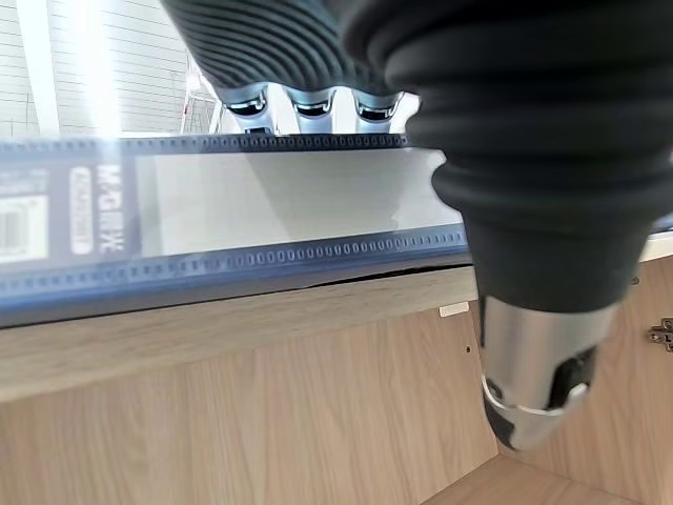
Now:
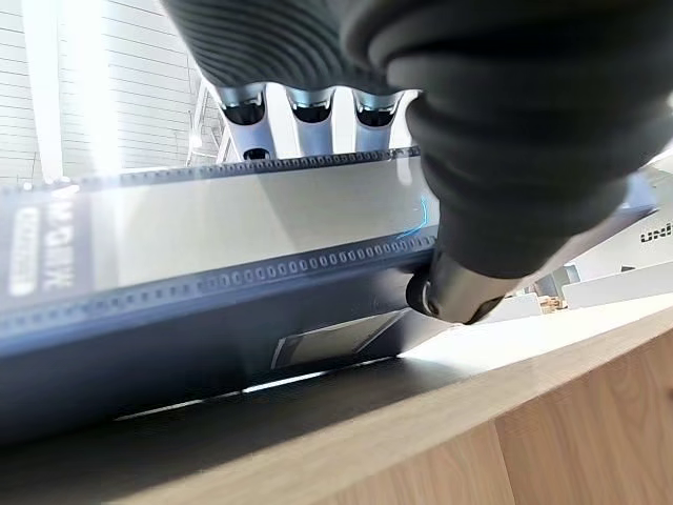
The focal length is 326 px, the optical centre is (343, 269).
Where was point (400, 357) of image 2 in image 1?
hidden
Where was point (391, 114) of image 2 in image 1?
on the gripper
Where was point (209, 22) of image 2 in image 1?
on the gripper
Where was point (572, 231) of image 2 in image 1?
on the gripper
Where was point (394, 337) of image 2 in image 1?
hidden
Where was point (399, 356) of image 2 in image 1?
hidden
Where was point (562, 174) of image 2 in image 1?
on the gripper
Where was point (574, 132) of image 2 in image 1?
on the gripper
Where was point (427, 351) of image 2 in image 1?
hidden
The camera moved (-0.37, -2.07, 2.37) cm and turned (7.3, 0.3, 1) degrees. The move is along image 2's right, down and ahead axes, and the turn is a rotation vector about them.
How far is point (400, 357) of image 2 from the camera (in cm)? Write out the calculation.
Match in image 1: hidden, so can't triangulate
Depth by eye ≈ 19.7 cm
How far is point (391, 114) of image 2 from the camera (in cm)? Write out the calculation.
Match in image 1: it moves with the camera, so can't triangulate
Depth by eye ≈ 12.2 cm
